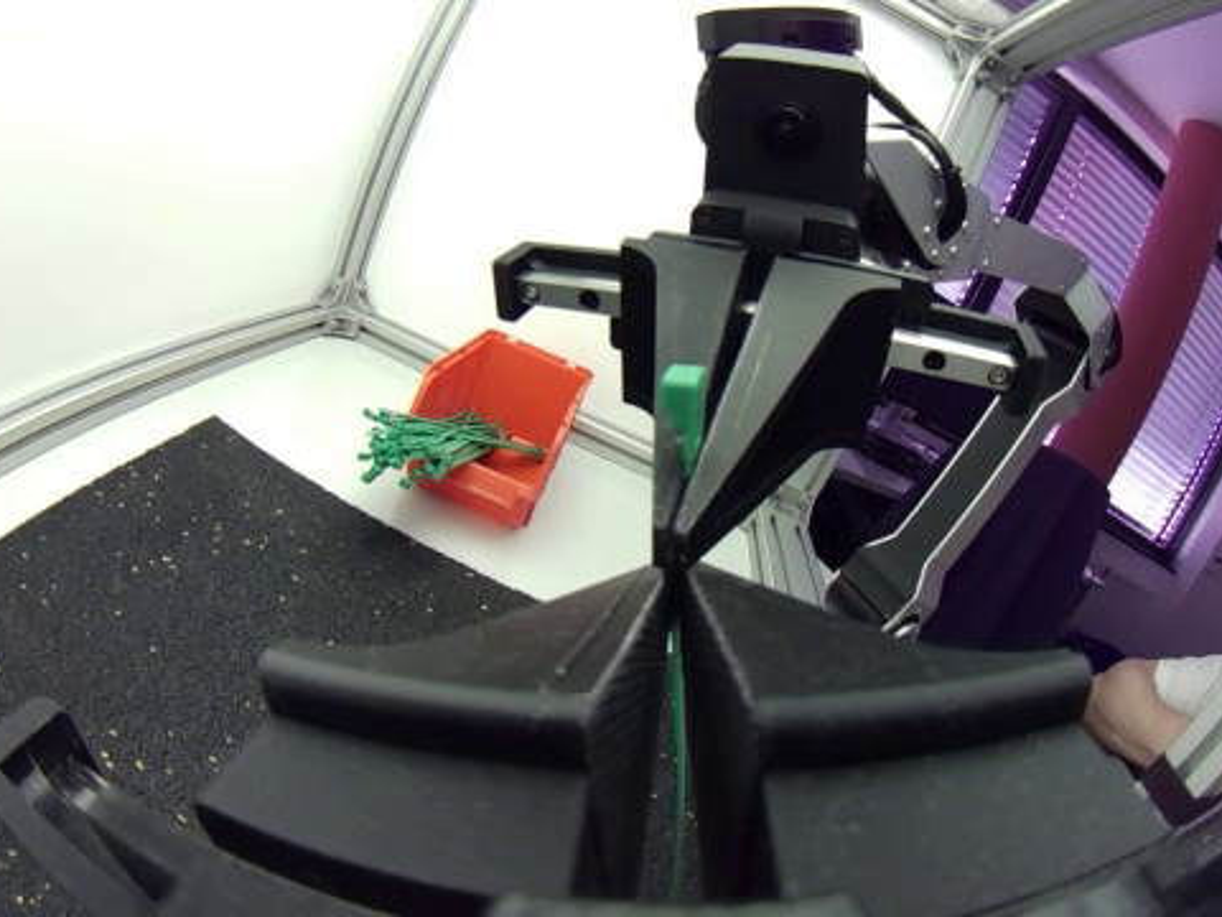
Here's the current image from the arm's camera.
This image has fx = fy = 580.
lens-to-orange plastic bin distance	70 centimeters
